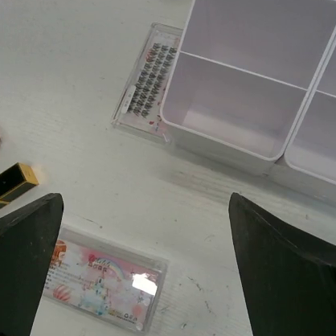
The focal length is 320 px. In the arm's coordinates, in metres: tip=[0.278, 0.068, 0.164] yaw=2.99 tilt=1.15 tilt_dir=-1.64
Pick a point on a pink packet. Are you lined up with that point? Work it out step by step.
Pink packet: pixel (106, 278)
Going straight down, the gripper lands at: (179, 224)
Error right in the image ≈ -0.068 m
Error up in the image ≈ -0.050 m
Image right, in the arm's axes = (cos(yaw), sin(yaw)) = (cos(2.99), sin(2.99)) = (-0.989, 0.151)
Image up, in the arm's axes = (-sin(yaw), cos(yaw)) = (-0.151, -0.989)
Move = error right × image right + error up × image up = -0.068 × (-0.989, 0.151) + (-0.050) × (-0.151, -0.989) = (0.075, 0.039) m
Goal = tip + move = (0.278, 0.068) + (0.075, 0.039) = (0.353, 0.107) m
Length of the move = √(0.075² + 0.039²) = 0.085 m
Lined up (within 0.02 m)? 0.085 ≥ 0.02, so no
